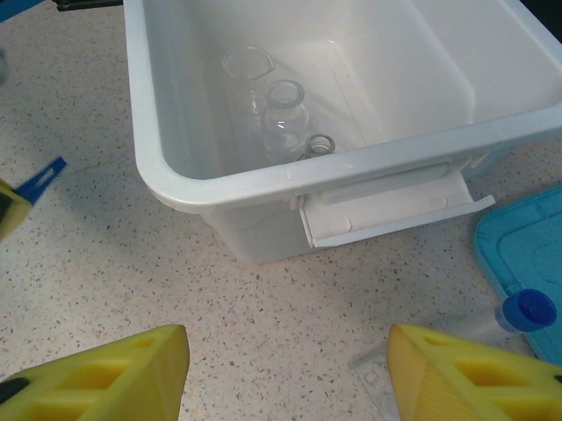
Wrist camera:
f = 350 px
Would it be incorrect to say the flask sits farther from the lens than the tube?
no

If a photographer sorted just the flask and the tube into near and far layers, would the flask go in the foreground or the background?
the background

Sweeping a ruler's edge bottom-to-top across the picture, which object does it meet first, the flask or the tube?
the tube

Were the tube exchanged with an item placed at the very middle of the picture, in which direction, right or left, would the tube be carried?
left

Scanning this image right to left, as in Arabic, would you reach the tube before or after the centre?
before

